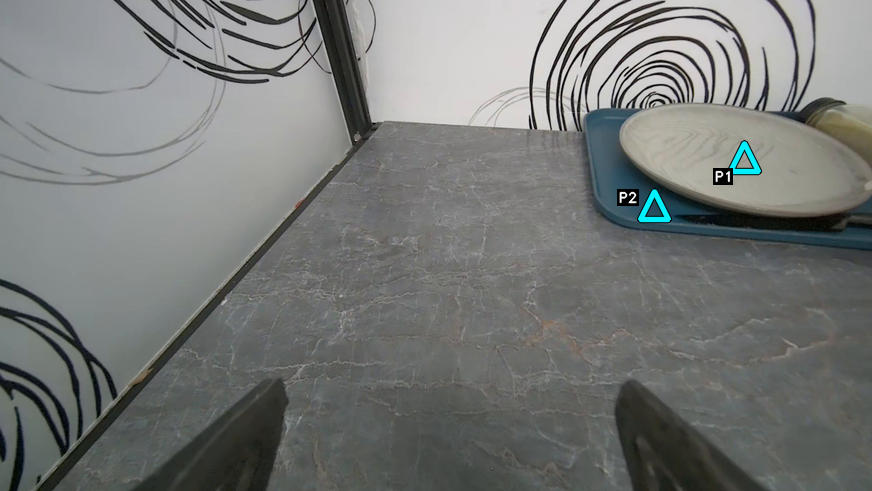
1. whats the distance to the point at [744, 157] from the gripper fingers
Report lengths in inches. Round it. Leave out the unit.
16
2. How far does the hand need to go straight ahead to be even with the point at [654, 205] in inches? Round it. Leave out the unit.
9
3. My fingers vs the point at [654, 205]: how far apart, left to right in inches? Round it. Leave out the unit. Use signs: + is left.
-7
